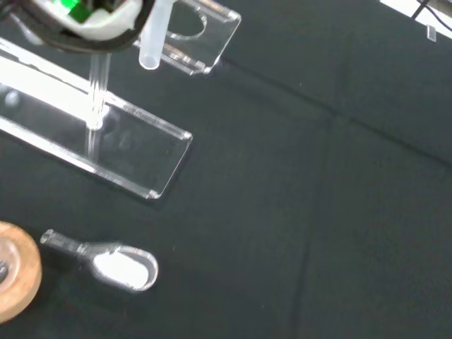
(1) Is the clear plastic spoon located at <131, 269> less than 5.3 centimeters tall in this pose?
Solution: yes
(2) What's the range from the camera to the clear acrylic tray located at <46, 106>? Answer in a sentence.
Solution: In camera coordinates, the clear acrylic tray located at <46, 106> has a depth of 46.4 centimeters.
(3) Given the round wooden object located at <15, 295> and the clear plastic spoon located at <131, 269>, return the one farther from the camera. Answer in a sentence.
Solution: For the round wooden object located at <15, 295> versus the clear plastic spoon located at <131, 269>, the deeper object is the clear plastic spoon.
